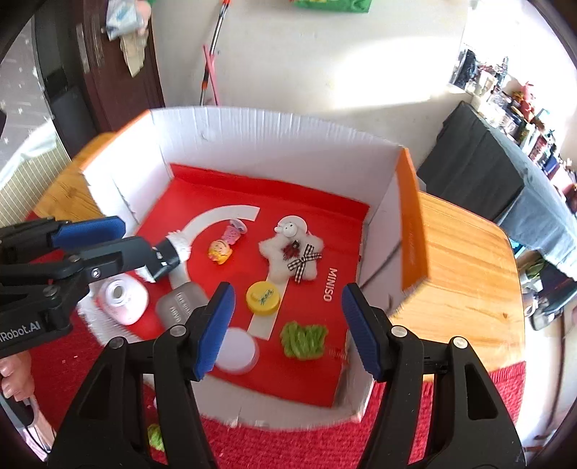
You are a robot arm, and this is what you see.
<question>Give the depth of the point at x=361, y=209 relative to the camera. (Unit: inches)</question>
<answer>It's roughly 10.0 in from the lens.</answer>
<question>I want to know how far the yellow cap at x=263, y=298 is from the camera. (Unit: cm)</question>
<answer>Depth: 18.9 cm.</answer>
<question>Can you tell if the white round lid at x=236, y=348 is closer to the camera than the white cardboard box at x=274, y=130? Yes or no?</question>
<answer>Yes</answer>
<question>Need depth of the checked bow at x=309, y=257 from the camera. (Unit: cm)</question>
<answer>That's 21.9 cm.</answer>
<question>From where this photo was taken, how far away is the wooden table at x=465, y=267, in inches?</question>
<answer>I'd estimate 9.1 in.</answer>
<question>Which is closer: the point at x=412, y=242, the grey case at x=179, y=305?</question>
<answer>Looks like the point at x=412, y=242.</answer>
